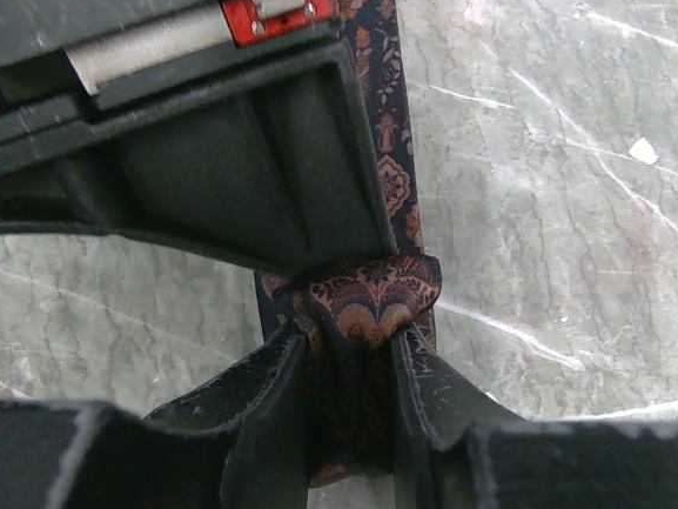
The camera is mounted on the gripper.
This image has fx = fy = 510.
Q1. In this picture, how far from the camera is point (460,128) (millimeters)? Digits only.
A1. 181

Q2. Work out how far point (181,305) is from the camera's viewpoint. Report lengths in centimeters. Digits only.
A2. 17

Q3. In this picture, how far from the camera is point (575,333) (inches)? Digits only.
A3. 6

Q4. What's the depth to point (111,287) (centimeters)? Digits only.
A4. 18

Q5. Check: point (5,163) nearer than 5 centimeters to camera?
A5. no

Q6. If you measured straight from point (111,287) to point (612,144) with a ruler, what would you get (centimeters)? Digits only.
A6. 18

